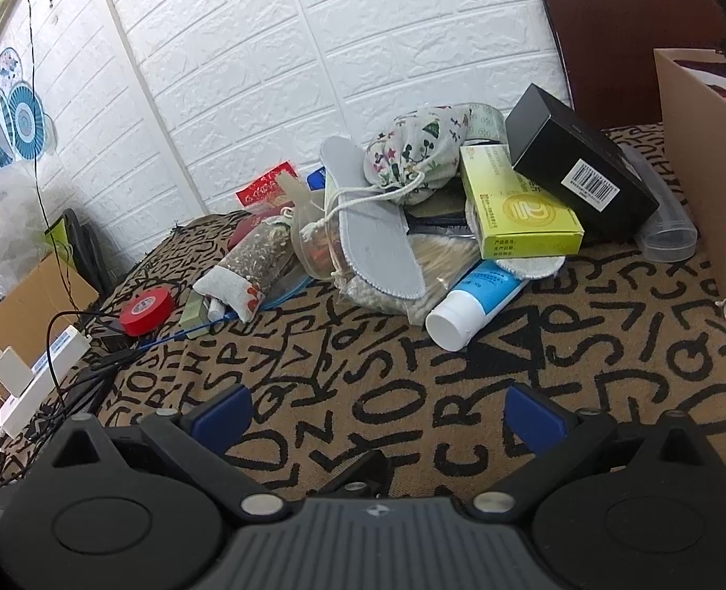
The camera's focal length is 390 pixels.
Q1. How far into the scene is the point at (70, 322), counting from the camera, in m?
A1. The depth is 0.570m.

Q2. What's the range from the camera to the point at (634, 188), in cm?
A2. Estimated at 19.2cm.

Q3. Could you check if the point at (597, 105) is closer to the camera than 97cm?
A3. yes

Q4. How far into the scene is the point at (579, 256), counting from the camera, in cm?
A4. Approximately 23.3cm.

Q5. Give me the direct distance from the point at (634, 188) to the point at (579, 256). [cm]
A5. Approximately 6.1cm.

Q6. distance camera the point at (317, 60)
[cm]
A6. I'd say 47.0cm.

